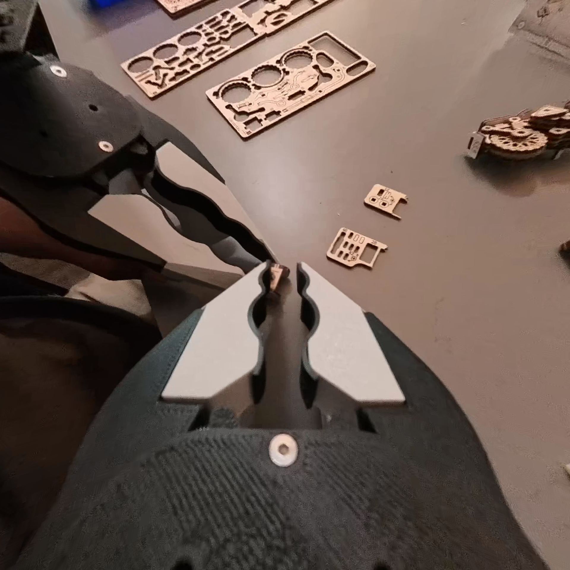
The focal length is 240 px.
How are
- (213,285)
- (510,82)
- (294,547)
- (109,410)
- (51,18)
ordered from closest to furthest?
(294,547) < (109,410) < (213,285) < (510,82) < (51,18)

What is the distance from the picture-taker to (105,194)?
0.123 meters

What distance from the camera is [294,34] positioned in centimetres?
29.4

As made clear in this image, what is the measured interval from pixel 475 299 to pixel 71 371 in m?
0.264

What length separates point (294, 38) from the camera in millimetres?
291

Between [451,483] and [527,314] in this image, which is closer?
[451,483]

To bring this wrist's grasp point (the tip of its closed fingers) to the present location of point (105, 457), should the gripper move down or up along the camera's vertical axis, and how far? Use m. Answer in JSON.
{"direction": "down", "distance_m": 0.052}

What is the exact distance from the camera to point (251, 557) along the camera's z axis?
37 millimetres

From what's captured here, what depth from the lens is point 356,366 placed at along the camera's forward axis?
7.2cm

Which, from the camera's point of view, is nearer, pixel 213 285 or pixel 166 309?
pixel 213 285

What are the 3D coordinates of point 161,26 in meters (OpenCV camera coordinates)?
(-0.171, -0.358, 0.332)

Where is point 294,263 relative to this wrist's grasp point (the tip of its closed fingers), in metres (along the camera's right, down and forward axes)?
(0.007, -0.002, 0.031)

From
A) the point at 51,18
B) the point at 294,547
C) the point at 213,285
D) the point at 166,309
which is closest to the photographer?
the point at 294,547

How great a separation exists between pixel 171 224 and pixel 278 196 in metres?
0.105

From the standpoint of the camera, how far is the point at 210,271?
14.0cm

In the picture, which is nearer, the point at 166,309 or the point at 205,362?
the point at 205,362

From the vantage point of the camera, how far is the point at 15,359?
0.444ft

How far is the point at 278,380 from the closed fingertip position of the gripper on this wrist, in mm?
76

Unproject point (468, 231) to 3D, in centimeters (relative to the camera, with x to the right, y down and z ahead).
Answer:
(13.7, -4.0, 17.9)

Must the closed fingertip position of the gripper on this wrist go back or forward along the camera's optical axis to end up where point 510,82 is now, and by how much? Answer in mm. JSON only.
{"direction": "forward", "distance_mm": 77}

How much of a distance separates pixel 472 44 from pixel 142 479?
0.428m

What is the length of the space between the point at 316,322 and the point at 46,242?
0.526 ft

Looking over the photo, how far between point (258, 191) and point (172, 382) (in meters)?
0.183

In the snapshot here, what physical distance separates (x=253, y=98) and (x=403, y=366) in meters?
0.296

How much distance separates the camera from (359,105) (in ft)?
0.786

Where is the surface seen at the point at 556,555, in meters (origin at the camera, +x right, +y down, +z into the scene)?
(0.129, 0.128, 0.113)

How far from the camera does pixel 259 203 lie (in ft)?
0.681
